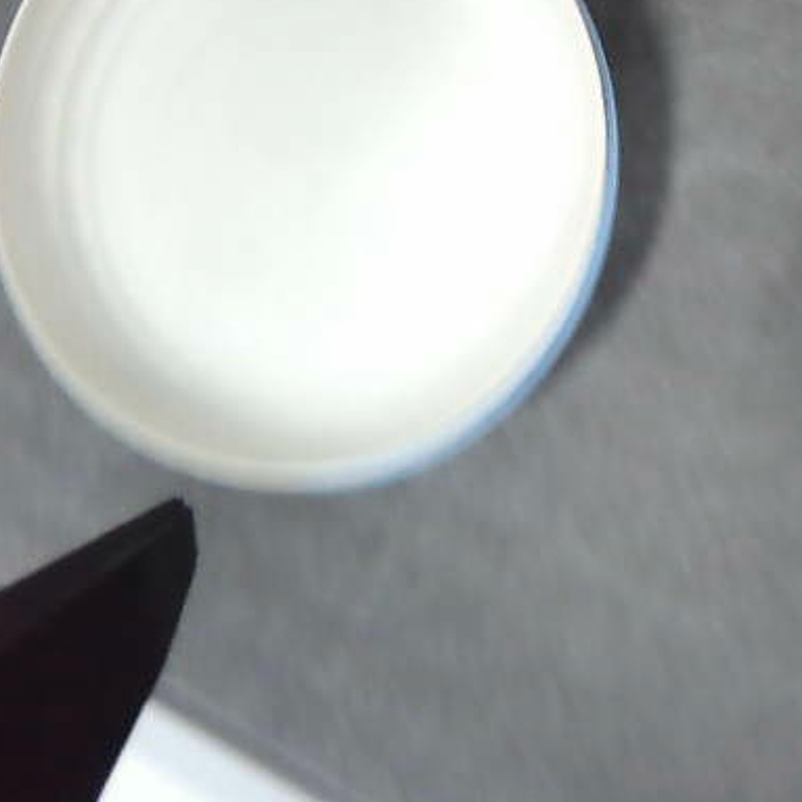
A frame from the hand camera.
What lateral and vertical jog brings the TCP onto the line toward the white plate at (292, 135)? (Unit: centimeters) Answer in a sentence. It needs 8.3 cm to the left and 1.0 cm up.
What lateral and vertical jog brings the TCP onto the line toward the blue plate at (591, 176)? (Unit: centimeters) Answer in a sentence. It needs 1.4 cm to the right and 0.8 cm up.
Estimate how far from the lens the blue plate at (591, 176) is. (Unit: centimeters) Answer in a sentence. Its depth is about 27.0 cm.
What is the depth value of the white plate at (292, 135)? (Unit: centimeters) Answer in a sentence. Its depth is about 31.5 cm.
